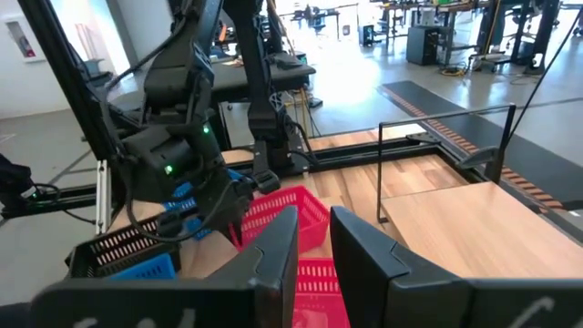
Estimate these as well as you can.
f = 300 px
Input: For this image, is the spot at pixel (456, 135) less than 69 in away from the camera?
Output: No.
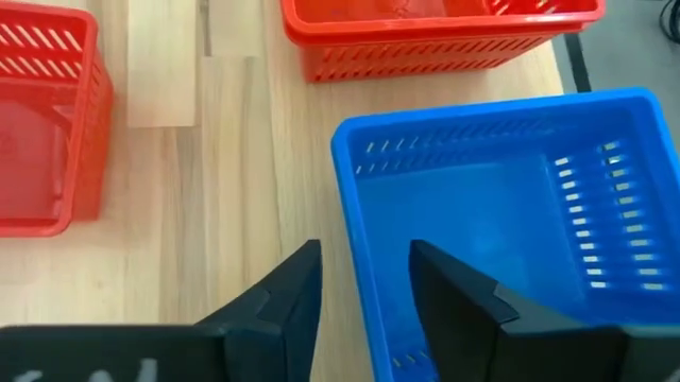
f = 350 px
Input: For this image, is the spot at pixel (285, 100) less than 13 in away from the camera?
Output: Yes.
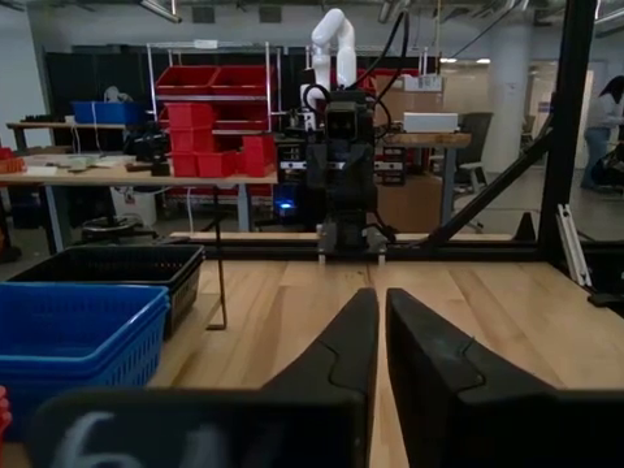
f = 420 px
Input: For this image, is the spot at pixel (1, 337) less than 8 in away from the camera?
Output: No.
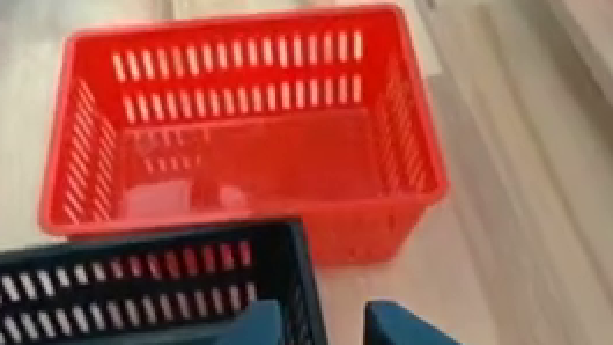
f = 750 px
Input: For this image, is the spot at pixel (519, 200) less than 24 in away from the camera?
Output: Yes.
